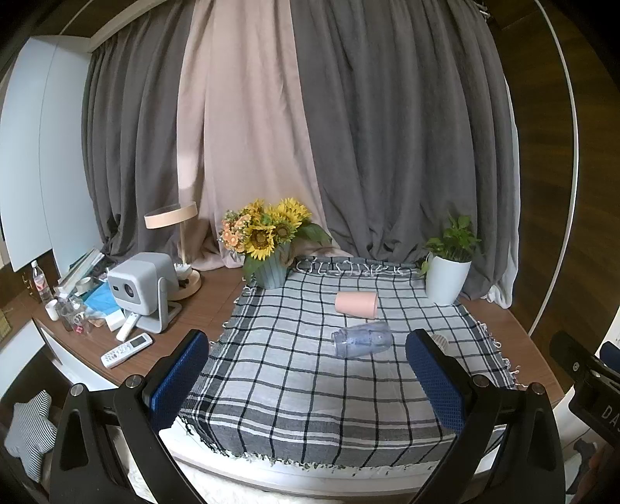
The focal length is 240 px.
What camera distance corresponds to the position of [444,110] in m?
0.51

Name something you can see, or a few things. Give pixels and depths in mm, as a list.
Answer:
- checked cloth [295, 403]: 377 mm

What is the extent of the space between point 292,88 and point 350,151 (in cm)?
29.5

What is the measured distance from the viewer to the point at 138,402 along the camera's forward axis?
5.4 centimetres

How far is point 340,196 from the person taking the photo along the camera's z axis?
0.74m

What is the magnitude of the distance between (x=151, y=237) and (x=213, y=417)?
0.80m

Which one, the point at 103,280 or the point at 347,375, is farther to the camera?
the point at 103,280

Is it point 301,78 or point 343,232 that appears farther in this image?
point 343,232

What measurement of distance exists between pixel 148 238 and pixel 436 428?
111.1 centimetres

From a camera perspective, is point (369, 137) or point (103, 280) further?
point (103, 280)

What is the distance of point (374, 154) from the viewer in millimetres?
638

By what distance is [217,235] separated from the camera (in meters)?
0.83

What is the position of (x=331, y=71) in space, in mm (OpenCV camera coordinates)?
(68, -554, 519)

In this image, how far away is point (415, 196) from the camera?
0.65 metres

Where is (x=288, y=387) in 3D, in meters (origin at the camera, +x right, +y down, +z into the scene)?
(-0.036, 0.239, 0.410)

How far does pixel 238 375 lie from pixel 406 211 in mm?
641

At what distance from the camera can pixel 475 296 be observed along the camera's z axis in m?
0.64

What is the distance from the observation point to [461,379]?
66 millimetres
